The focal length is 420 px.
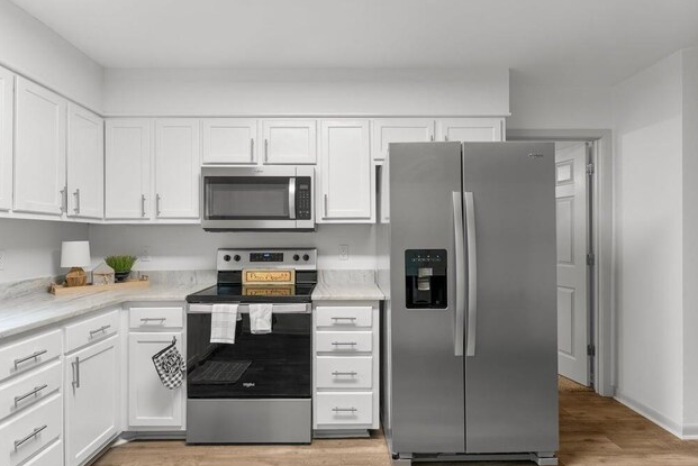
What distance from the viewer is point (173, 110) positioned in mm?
2922

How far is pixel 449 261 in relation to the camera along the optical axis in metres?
2.23

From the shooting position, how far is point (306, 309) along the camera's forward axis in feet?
8.20

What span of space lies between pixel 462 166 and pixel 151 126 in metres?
2.12

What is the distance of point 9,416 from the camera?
5.38 feet

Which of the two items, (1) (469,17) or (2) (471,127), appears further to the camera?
(2) (471,127)

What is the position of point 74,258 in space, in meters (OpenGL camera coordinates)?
(-1.75, -0.17, -2.70)

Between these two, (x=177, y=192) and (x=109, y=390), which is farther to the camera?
(x=177, y=192)

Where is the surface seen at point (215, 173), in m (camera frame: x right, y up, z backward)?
(-0.91, 0.40, -2.87)

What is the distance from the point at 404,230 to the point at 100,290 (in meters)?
2.01

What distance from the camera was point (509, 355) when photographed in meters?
2.24

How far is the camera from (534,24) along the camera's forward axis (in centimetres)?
235

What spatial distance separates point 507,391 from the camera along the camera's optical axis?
225 centimetres

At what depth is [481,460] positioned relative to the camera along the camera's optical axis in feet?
7.69

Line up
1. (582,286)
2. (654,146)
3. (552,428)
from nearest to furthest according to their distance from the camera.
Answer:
(552,428) < (654,146) < (582,286)

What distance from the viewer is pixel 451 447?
226 cm

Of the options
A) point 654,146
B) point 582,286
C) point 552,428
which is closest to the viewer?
point 552,428

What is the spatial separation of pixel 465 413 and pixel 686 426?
150cm

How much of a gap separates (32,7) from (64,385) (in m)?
1.90

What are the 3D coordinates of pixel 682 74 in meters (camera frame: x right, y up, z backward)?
(2.09, 0.99, -2.67)

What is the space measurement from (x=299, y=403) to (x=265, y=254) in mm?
1120

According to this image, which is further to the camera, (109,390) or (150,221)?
(150,221)

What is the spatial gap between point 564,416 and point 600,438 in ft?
1.10
